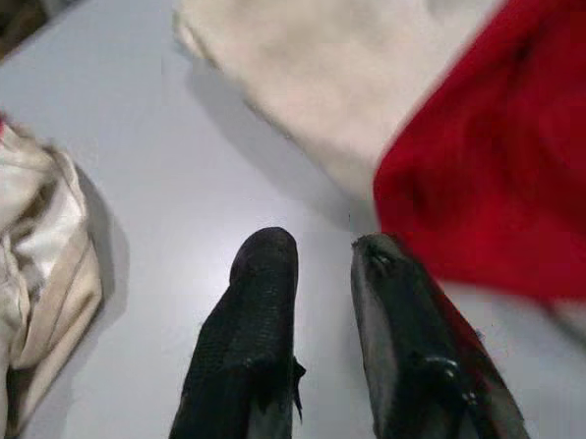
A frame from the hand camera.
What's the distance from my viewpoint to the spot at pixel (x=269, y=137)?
9.7 inches.
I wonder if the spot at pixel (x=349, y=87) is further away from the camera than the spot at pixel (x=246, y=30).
No.
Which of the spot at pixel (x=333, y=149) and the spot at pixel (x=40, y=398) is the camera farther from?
The spot at pixel (x=40, y=398).
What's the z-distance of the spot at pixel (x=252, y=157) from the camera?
9.6 inches.
